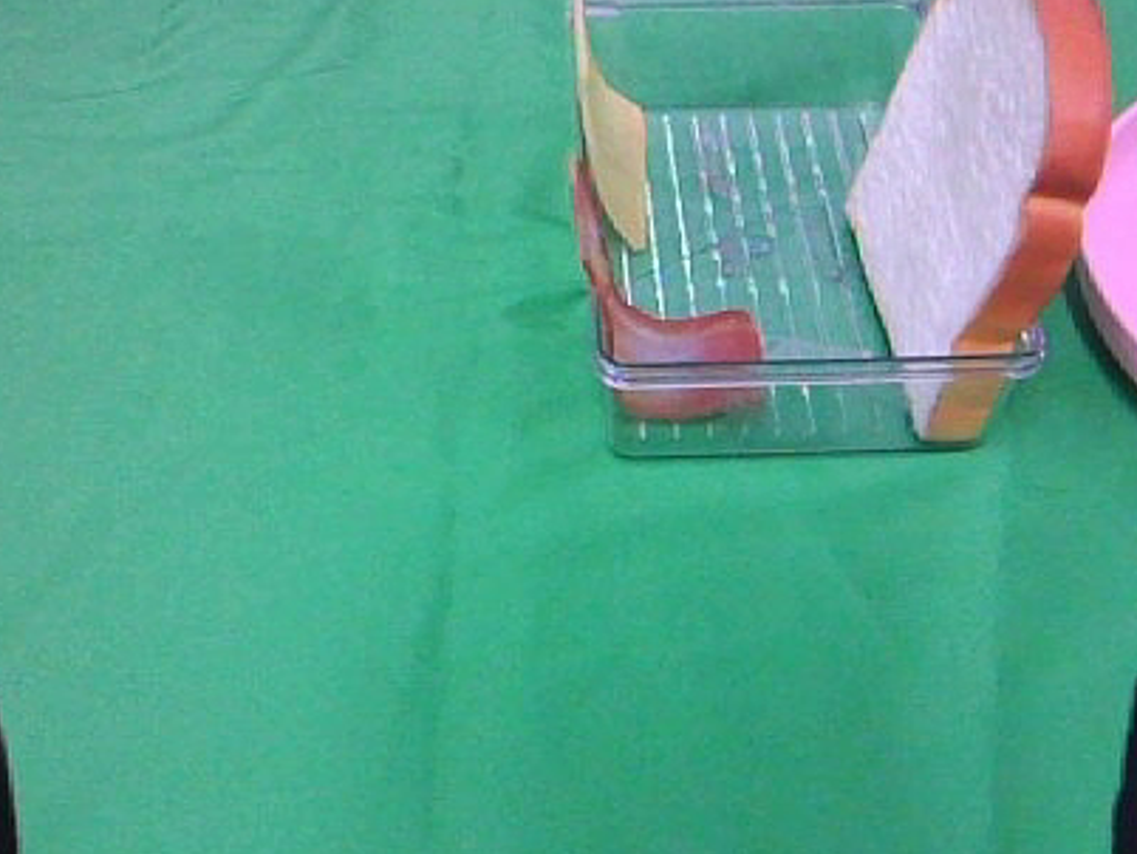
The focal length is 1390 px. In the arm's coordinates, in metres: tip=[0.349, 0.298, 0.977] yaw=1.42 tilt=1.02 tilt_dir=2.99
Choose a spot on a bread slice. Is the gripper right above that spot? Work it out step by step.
Bread slice: pixel (980, 168)
Going straight down, the gripper lands: below the picture
Gap right in the picture ≈ 0.126 m
Gap up in the picture ≈ 0.252 m
Picture right, in the arm's axes = (cos(yaw), sin(yaw)) = (cos(1.42), sin(1.42)) = (0.150, 0.989)
Picture up, in the arm's axes = (-sin(yaw), cos(yaw)) = (-0.989, 0.150)
Move = gap right × picture right + gap up × picture up = 0.126 × (0.150, 0.989) + 0.252 × (-0.989, 0.150) = (-0.230, 0.162) m
New position = tip + move = (0.349, 0.298) + (-0.230, 0.162) = (0.119, 0.460) m
Length of the move = √((-0.230)² + 0.162²) = 0.281 m
Lined up (within 0.02 m)? 0.281 ≥ 0.02, so no
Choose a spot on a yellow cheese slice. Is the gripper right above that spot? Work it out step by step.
Yellow cheese slice: pixel (612, 125)
Going straight down, the gripper lands: below the picture
Gap right in the picture ≈ 0.024 m
Gap up in the picture ≈ 0.341 m
Picture right, in the arm's axes = (cos(yaw), sin(yaw)) = (cos(1.42), sin(1.42)) = (0.150, 0.989)
Picture up, in the arm's axes = (-sin(yaw), cos(yaw)) = (-0.989, 0.150)
Move = gap right × picture right + gap up × picture up = 0.024 × (0.150, 0.989) + 0.341 × (-0.989, 0.150) = (-0.334, 0.075) m
New position = tip + move = (0.349, 0.298) + (-0.334, 0.075) = (0.015, 0.373) m
Length of the move = √((-0.334)² + 0.075²) = 0.342 m
Lined up (within 0.02 m)? 0.342 ≥ 0.02, so no
